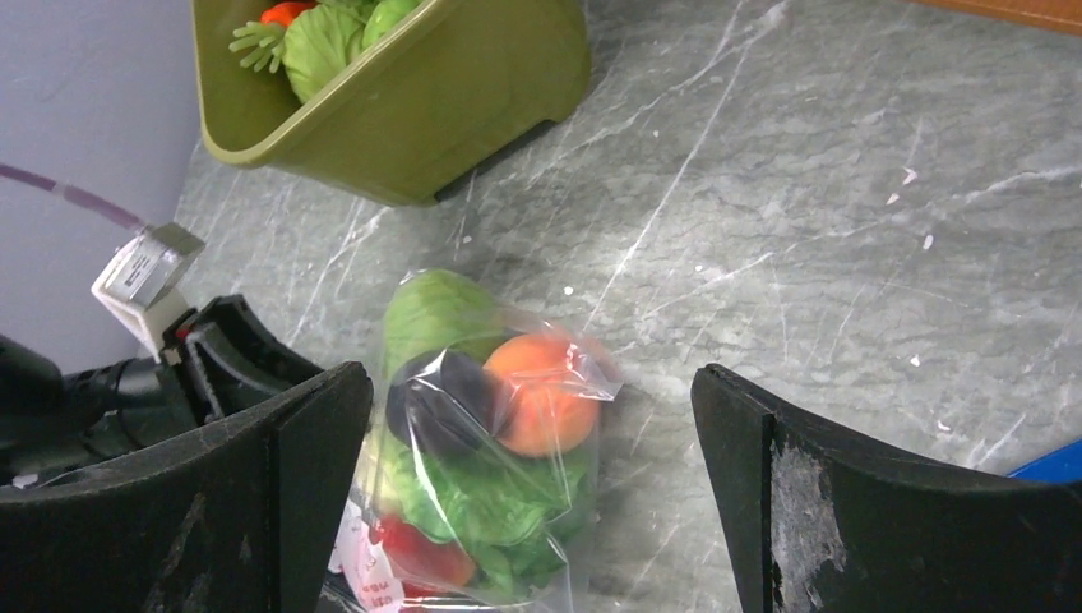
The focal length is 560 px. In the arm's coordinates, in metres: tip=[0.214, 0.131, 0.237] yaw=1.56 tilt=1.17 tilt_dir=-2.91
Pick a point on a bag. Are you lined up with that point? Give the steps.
Bag: pixel (467, 517)
Where the gripper would land if lowered straight down: (726, 408)
Gap right in the image ≈ -0.124 m
Gap up in the image ≈ -0.060 m
Image right, in the arm's axes = (cos(yaw), sin(yaw)) = (cos(1.56), sin(1.56)) = (0.011, 1.000)
Image up, in the arm's axes = (-sin(yaw), cos(yaw)) = (-1.000, 0.011)
Move = gap right × image right + gap up × image up = -0.124 × (0.011, 1.000) + (-0.060) × (-1.000, 0.011) = (0.059, -0.125) m
New position = tip + move = (0.214, 0.131) + (0.059, -0.125) = (0.273, 0.006) m
Distance to move = √(0.059² + (-0.125)²) = 0.138 m
Lined up (within 0.02 m)? 0.138 ≥ 0.02, so no
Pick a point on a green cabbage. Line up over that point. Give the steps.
Green cabbage: pixel (324, 35)
Where the gripper would land if lowered straight down: (726, 408)
Gap right in the image ≈ -0.257 m
Gap up in the image ≈ 0.287 m
Image right, in the arm's axes = (cos(yaw), sin(yaw)) = (cos(1.56), sin(1.56)) = (0.011, 1.000)
Image up, in the arm's axes = (-sin(yaw), cos(yaw)) = (-1.000, 0.011)
Move = gap right × image right + gap up × image up = -0.257 × (0.011, 1.000) + 0.287 × (-1.000, 0.011) = (-0.290, -0.254) m
New position = tip + move = (0.214, 0.131) + (-0.290, -0.254) = (-0.076, -0.123) m
Distance to move = √((-0.290)² + (-0.254)²) = 0.386 m
Lined up before moving (within 0.02 m)? 0.386 ≥ 0.02, so no
